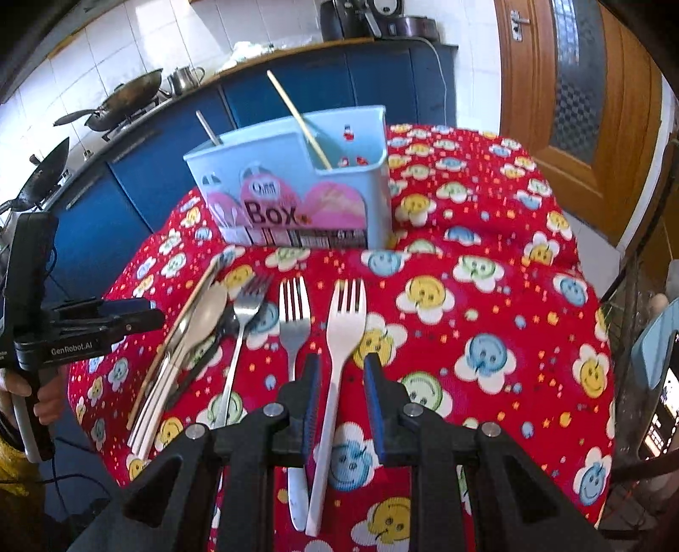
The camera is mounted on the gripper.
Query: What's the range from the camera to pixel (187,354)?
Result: 179 millimeters.
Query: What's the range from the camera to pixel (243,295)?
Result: 195 millimeters.
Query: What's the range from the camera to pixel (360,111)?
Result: 177 millimeters.
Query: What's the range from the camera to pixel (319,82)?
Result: 665 millimeters.
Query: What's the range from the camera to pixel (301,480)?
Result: 117 millimeters.
